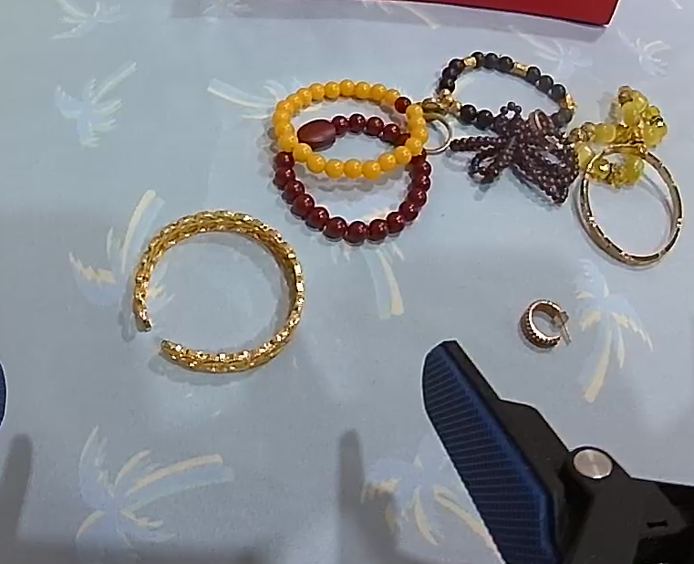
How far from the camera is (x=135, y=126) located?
0.219 metres

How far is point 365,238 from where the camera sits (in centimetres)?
20.4

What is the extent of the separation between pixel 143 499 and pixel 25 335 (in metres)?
0.069

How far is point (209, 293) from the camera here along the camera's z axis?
18.6 cm

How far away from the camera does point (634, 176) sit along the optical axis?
0.240 metres

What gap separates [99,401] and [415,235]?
0.125 m

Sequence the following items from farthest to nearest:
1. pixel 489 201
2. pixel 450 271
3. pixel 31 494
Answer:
pixel 489 201 → pixel 450 271 → pixel 31 494

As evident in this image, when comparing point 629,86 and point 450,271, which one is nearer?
point 450,271

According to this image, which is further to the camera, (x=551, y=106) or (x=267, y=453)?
(x=551, y=106)

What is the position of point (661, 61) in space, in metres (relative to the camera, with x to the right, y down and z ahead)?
(0.212, -0.126, 0.303)

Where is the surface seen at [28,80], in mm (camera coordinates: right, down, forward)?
(-151, -95, 225)

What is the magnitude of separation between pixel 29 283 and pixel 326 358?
107mm

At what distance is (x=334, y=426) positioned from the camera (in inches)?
6.67

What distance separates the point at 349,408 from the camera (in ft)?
0.567

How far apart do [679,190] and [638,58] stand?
0.348ft

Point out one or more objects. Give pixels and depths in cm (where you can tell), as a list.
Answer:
- round table (27, 165): 20.0 cm
- gold chain cuff (219, 293)
- yellow glass bead bracelet (625, 138)
- small hoop earring (543, 325)
- dark red bead bracelet (356, 193)
- black bead bracelet (511, 83)

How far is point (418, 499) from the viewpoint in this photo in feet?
0.528

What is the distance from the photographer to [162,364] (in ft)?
0.558
